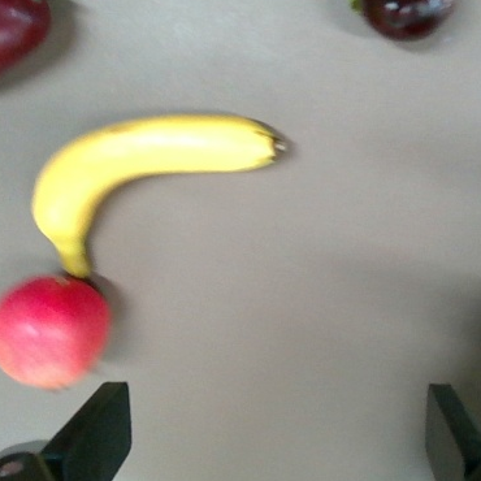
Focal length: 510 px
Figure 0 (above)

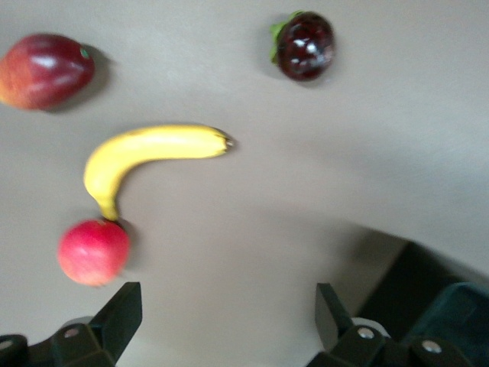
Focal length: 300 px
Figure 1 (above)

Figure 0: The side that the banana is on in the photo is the left.
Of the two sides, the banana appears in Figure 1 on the left.
